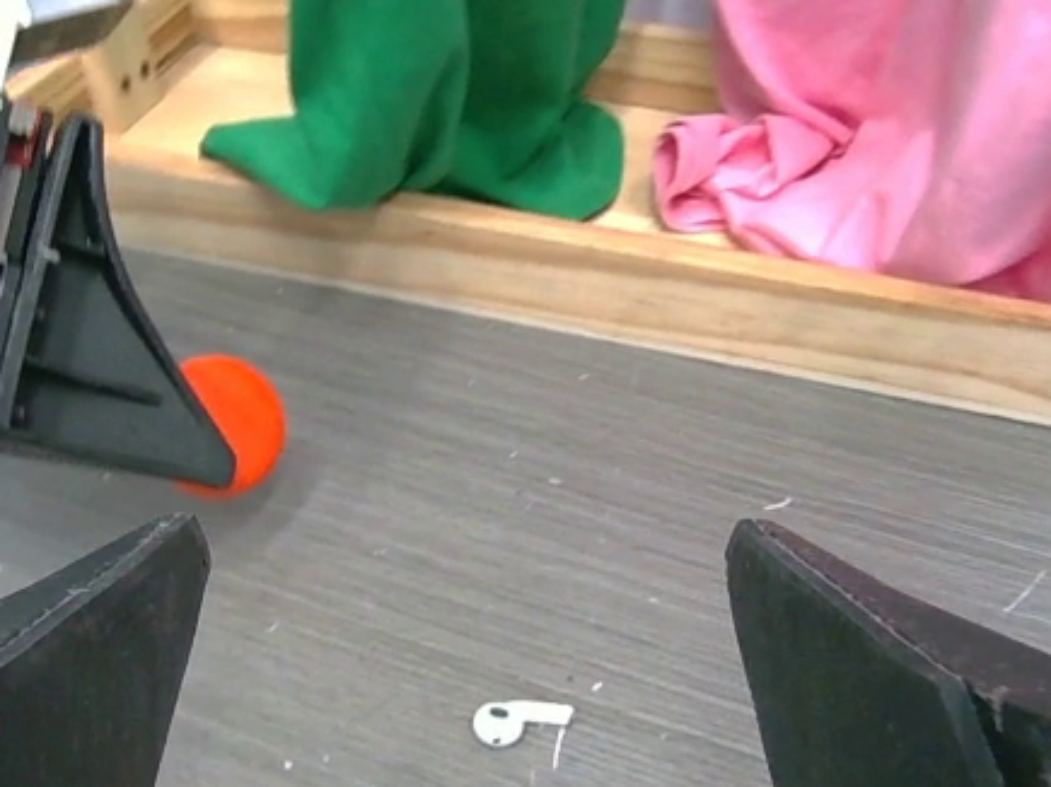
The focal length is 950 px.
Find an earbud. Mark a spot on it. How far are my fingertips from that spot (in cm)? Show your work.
Where the fingertips would meet: at (461, 540), depth ≈ 14.9 cm
Earbud: at (501, 723), depth ≈ 30.4 cm
Forward = object depth − fingertip depth = 30.4 − 14.9 = 15.5 cm
Right of the fingertips ≈ 1.1 cm
Down from the fingertips ≈ 7.7 cm
Total distance = √(forward² + right² + down²) = √(15.5² + 1.1² + 7.7²) = 17.3 cm
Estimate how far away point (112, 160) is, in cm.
44.8
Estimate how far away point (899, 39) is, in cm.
46.1
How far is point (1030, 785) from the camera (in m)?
0.07
